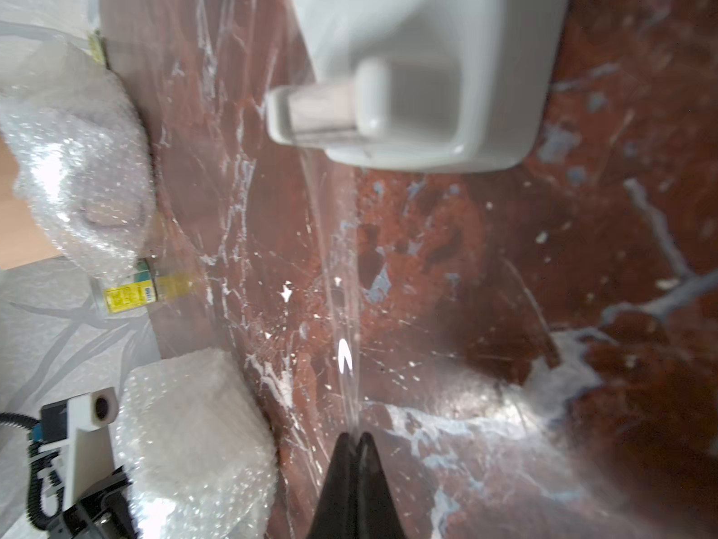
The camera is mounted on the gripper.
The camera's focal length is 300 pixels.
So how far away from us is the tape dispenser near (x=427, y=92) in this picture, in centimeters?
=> Estimated at 5.2 cm.
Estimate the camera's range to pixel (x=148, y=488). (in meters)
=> Roughly 0.189 m.
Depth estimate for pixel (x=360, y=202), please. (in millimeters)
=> I'd estimate 118 mm.
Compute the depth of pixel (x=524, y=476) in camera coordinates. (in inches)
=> Depth: 3.7 in.
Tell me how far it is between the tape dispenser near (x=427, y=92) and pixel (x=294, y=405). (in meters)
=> Best guess: 0.199 m.
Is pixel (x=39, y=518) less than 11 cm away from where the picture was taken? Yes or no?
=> no
